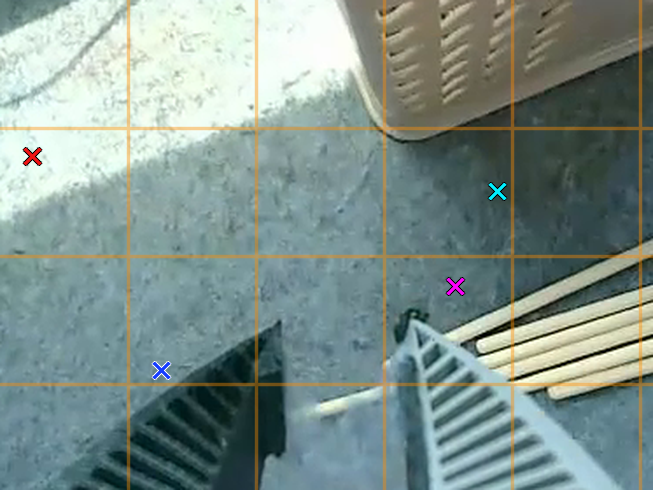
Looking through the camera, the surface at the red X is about 13 inches away.
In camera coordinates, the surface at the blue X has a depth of 13 inches.
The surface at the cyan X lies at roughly 12 inches from the camera.
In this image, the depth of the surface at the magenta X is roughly 12 inches.
